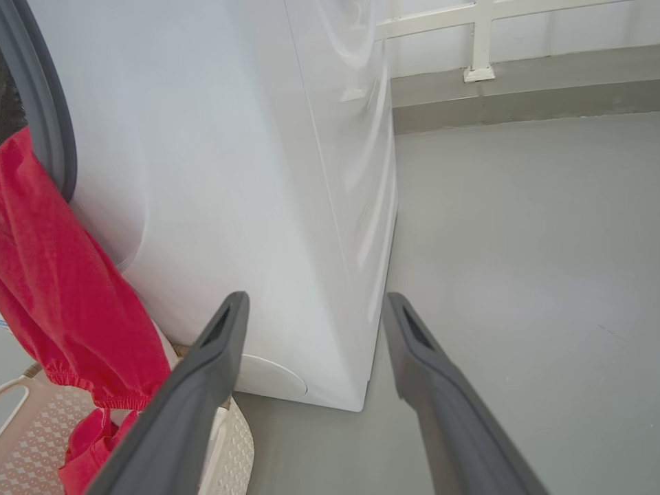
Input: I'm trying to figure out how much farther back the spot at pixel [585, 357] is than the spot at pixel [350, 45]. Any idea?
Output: 13.8 centimeters
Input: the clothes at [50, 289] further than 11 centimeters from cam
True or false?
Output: true
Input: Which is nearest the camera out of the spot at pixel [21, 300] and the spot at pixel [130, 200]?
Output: the spot at pixel [130, 200]
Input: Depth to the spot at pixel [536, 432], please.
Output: 37.2 centimeters
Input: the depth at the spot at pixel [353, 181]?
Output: 31.2 centimeters
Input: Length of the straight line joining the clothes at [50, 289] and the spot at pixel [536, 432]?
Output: 48.3 centimeters
